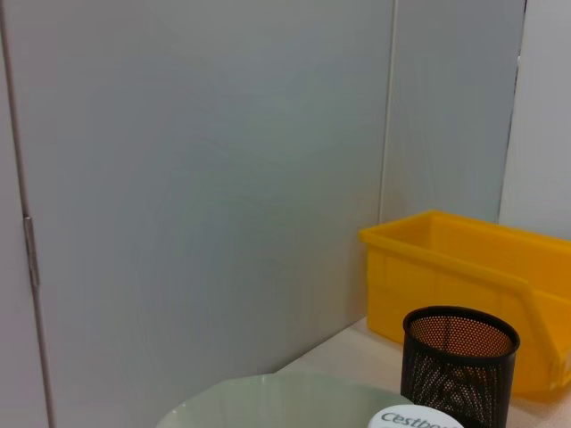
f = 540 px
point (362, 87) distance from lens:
56cm.
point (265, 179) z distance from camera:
48cm.
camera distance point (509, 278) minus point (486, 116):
-34cm.
